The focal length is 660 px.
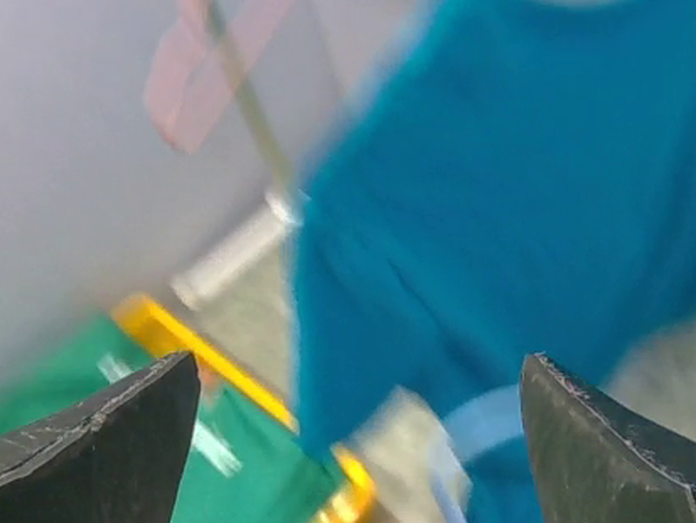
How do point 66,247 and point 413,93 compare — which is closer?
point 413,93

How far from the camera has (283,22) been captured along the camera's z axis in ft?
2.80

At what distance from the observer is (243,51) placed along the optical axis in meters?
0.82

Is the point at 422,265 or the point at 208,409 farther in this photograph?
the point at 208,409

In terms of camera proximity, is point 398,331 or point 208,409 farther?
point 208,409

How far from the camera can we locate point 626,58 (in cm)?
40.2

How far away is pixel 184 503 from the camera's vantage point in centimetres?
59.3

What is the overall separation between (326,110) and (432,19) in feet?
2.14

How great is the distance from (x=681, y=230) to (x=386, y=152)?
343 millimetres

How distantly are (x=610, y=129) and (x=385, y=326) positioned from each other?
205 mm

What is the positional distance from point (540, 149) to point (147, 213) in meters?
0.51

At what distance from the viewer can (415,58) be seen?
322 millimetres

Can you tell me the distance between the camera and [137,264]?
78.7 cm

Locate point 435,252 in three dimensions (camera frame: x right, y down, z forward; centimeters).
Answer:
(5.1, -0.5, 38.6)

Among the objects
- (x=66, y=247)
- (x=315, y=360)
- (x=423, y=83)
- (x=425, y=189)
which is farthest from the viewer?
(x=66, y=247)

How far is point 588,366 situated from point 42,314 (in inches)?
22.01

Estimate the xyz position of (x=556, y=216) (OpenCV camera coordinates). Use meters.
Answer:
(0.143, -0.031, 0.448)

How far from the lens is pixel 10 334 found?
2.299ft

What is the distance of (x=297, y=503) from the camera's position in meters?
0.54

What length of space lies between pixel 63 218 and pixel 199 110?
0.20 m

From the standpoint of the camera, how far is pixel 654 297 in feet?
1.92

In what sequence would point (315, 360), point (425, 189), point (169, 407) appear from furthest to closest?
1. point (315, 360)
2. point (425, 189)
3. point (169, 407)

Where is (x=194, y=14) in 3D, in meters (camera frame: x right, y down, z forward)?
(-0.168, -0.271, 0.744)
